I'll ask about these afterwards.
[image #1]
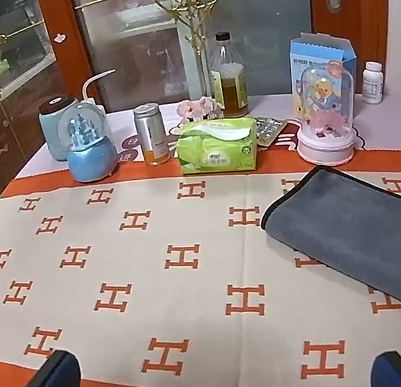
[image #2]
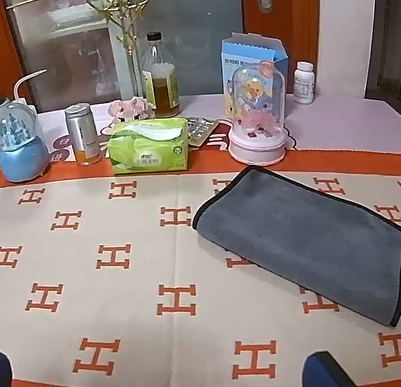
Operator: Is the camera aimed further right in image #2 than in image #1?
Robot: yes
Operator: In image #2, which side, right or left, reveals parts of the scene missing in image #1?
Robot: right
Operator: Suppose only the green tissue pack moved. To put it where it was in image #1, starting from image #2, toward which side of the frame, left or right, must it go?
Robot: right
